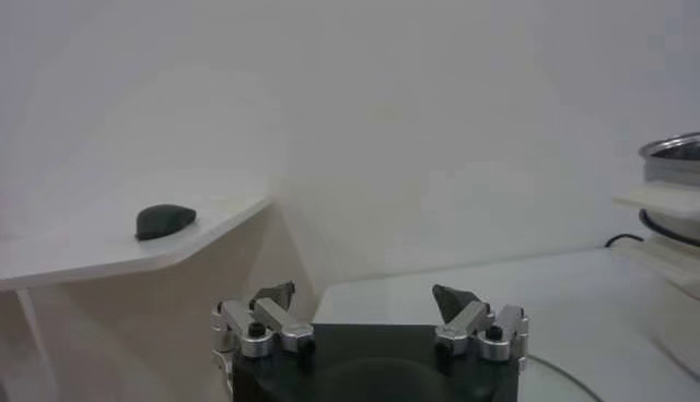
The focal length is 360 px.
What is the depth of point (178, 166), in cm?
71.1
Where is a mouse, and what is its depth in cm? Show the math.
Pixel: (164, 220)
Edge pixels: (137, 225), (196, 213)
Apparent size = √((196 − 137)² + (225 − 213)²) = 60 px
Physical size ≈ 8.8 cm
Distance from the camera = focal length × physical size / apparent size = 360 × 8.8 / 60 = 52.8 cm
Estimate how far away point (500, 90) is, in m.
0.636
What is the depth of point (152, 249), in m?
0.419
